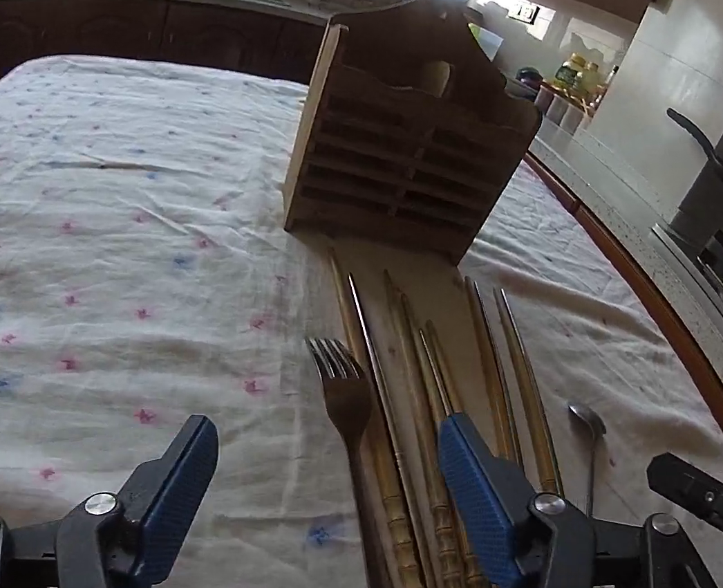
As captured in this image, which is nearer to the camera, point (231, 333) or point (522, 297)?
point (231, 333)

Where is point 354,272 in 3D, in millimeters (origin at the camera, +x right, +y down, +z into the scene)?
(-5, -14, 271)

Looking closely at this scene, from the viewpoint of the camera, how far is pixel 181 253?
0.226 m

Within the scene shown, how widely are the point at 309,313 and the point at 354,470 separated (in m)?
0.092

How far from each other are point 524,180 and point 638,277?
0.223 meters

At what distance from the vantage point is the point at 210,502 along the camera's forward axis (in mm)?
136

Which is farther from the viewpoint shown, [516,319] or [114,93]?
[114,93]

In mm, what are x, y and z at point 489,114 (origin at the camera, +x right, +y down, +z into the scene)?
(97, -133, 289)

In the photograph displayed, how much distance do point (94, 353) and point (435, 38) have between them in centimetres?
28.7

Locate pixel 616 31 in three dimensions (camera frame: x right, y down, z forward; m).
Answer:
(0.833, -0.838, 0.993)

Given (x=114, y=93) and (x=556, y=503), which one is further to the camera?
(x=114, y=93)

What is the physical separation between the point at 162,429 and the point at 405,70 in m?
0.266

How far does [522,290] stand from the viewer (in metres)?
0.338

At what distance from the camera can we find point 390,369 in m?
0.221

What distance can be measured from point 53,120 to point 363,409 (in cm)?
36.0

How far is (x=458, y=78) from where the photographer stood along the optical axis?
0.280 meters

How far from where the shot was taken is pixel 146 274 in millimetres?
204

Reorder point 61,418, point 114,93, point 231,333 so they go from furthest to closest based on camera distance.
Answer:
point 114,93
point 231,333
point 61,418

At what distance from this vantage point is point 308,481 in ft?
0.518

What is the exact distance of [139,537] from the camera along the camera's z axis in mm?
61

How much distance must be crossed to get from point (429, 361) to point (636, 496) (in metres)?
0.173

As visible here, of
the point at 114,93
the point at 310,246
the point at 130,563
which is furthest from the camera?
the point at 114,93

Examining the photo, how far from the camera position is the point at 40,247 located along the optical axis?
18.6 centimetres
